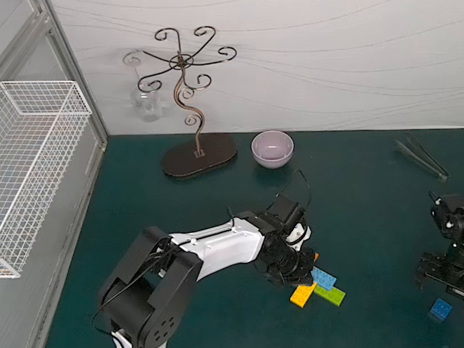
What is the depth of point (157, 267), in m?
0.555
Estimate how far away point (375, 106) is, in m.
1.213
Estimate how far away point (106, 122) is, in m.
1.226
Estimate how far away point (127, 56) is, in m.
0.941
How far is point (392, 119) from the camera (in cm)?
123.0
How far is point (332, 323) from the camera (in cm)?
89.2
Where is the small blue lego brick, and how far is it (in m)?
(441, 309), 0.886 m
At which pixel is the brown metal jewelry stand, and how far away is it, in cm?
(184, 161), 114.3 cm
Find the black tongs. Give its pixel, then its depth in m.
(431, 165), 1.154 m
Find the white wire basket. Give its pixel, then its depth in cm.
(20, 143), 77.7 cm
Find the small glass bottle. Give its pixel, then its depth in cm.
(148, 104), 99.6 cm
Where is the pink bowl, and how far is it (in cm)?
(271, 149), 115.9 cm
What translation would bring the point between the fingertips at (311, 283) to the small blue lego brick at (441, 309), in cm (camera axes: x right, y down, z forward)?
27.5, 4.8, -2.3
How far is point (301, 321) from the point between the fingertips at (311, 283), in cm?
8.2
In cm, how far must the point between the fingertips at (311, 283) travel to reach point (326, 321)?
8.4
